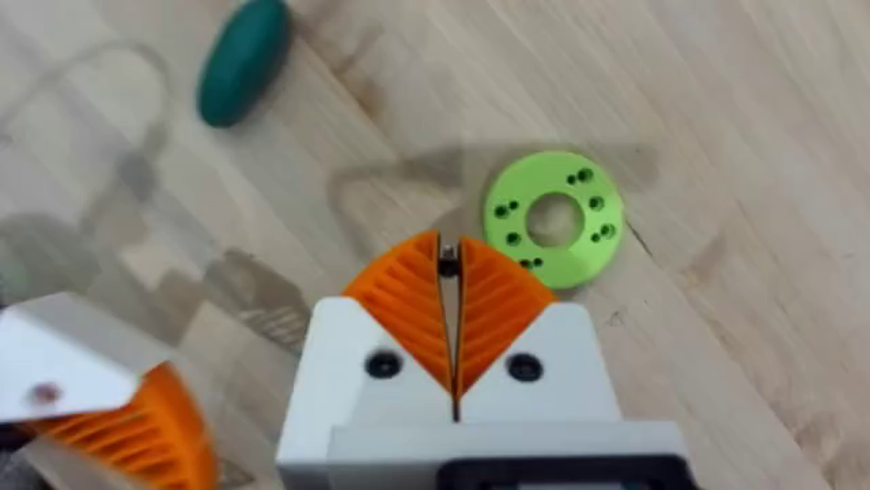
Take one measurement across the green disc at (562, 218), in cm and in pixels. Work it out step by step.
Physical size ≈ 9.1 cm
Edges: (501, 174), (613, 255)
Apparent size = sqrt((613 - 501)^2 + (255 - 174)^2) = 138 px
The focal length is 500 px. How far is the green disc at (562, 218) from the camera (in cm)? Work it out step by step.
Depth = focal length * physical size / apparent size = 500 * 9.1 / 138 = 33.0 cm
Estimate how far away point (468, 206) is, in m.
0.338
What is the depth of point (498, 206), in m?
0.323
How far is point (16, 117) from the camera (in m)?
0.334
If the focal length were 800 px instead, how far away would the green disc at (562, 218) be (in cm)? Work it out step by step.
Depth = focal length * physical size / apparent size = 800 * 9.1 / 138 = 52.8 cm
